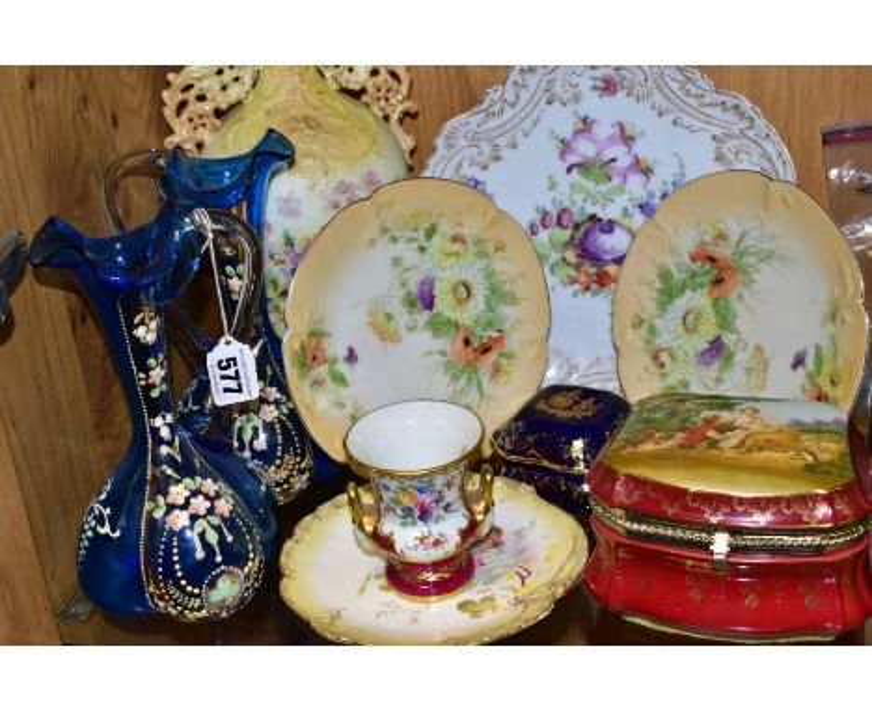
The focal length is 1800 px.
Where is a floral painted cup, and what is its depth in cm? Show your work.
Pixel: (422, 492)
Endpoints: (408, 401), (435, 596)
Size in the image = √((435 − 408)² + (596 − 401)²) = 197 px
Real size ≈ 13.0 cm
Distance from the camera = focal length × real size ÷ size in the image = 1800 × 13.0 ÷ 197 = 118.8 cm
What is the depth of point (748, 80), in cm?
128.9
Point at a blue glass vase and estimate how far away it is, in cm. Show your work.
Pixel: (164, 469)
Endpoints: (120, 235), (194, 618)
Size in the image = √((194 − 120)² + (618 − 235)²) = 390 px
Real size ≈ 25.7 cm
Distance from the camera = focal length × real size ÷ size in the image = 1800 × 25.7 ÷ 390 = 118.6 cm
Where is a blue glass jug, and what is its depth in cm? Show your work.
Pixel: (224, 194)
Endpoints: (194, 157), (284, 499)
Size in the image = √((284 − 194)² + (499 − 157)²) = 354 px
Real size ≈ 24.8 cm
Distance from the camera = focal length × real size ÷ size in the image = 1800 × 24.8 ÷ 354 = 126.1 cm
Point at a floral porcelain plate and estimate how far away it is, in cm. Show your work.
Pixel: (599, 175)
Endpoints: (546, 380), (688, 71)
Size in the image = √((688 − 546)² + (380 − 71)²) = 340 px
Real size ≈ 24.8 cm
Distance from the camera = focal length × real size ÷ size in the image = 1800 × 24.8 ÷ 340 = 131.3 cm
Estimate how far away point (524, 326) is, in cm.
130.4
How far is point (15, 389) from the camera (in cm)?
117.2
